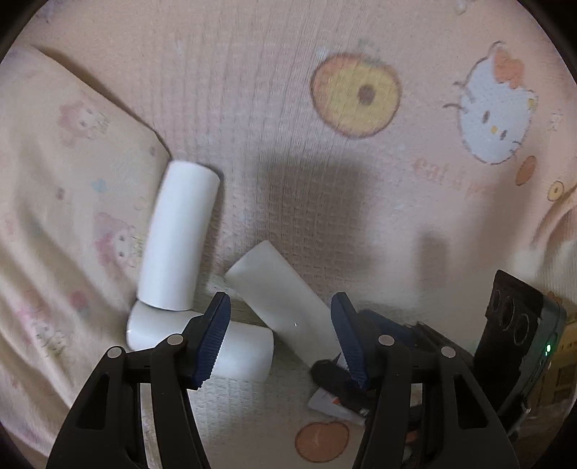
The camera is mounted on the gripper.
Looking through the camera, point (x=164, y=143) is about 136 mm away.
Point (x=126, y=275) and point (x=388, y=304) differ in depth, and the closer of them is point (x=126, y=275).
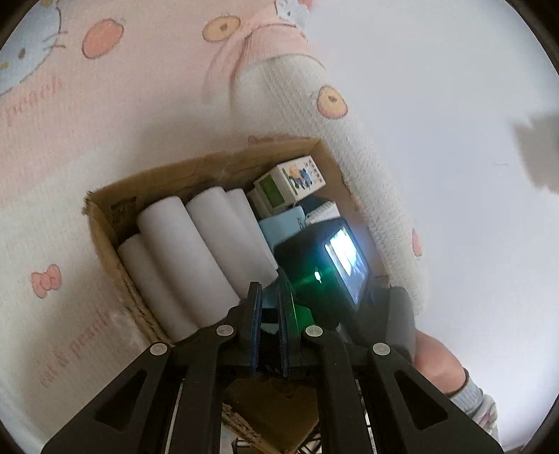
Looking through the camera, point (x=276, y=62) is about 296 mm away.
Point (x=383, y=123) and point (x=135, y=112) differ in depth, and the closer of them is point (x=135, y=112).
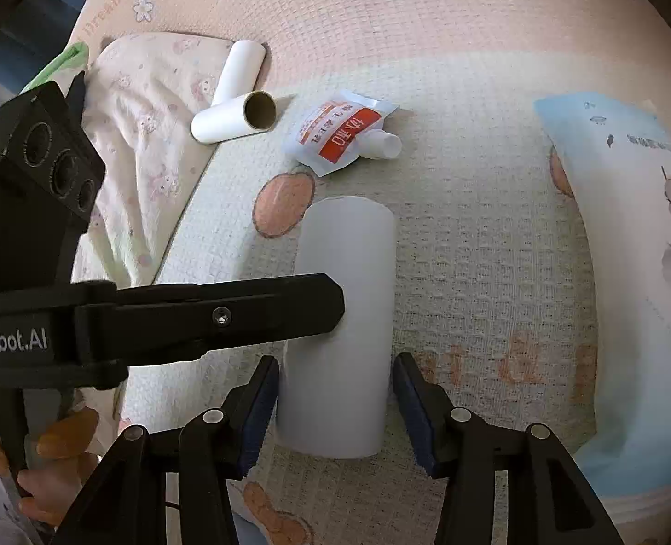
Looking through the camera, point (x=184, y=350) is about 65 mm away.
